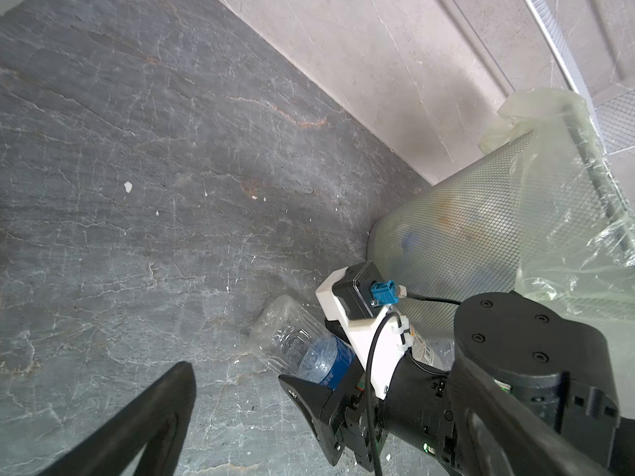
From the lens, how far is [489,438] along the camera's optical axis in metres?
0.08

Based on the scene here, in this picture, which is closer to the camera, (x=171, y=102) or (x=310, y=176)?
(x=171, y=102)

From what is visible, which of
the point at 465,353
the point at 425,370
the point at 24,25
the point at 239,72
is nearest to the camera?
the point at 465,353

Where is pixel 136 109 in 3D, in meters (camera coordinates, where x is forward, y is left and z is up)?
(0.285, 0.193, 0.130)

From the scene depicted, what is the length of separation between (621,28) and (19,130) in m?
0.73

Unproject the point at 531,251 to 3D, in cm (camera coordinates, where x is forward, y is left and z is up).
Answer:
(24.0, -19.6, -1.1)

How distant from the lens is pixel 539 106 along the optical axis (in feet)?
0.88

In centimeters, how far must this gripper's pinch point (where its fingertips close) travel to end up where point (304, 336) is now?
24.2

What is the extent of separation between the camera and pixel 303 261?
358mm

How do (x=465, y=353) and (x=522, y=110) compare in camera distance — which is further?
(x=522, y=110)

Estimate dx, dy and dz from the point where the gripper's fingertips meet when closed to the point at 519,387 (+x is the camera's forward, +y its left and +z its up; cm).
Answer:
(3.2, -9.5, -2.1)

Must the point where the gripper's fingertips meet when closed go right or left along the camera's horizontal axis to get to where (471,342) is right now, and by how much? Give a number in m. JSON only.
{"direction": "right", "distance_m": 0.081}

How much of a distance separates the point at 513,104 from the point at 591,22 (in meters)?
0.22

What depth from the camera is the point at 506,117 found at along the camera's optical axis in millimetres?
313

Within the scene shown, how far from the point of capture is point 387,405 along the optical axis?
211mm

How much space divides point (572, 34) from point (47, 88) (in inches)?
26.23

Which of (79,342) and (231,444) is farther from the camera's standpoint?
(231,444)

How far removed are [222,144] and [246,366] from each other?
0.24m

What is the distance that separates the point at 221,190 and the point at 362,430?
26.3 centimetres

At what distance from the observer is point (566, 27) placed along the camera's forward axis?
37.3 centimetres

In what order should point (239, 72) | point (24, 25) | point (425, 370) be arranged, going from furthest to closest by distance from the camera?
point (239, 72)
point (24, 25)
point (425, 370)

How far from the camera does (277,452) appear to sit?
0.28 metres

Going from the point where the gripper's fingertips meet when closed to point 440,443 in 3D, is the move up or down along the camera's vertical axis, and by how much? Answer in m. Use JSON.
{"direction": "down", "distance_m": 0.083}

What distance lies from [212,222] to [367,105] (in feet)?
1.30

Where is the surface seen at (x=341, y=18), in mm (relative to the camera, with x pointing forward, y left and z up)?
(414, -40, 332)

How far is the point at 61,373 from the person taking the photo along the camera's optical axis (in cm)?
20.6

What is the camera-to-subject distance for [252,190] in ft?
1.12
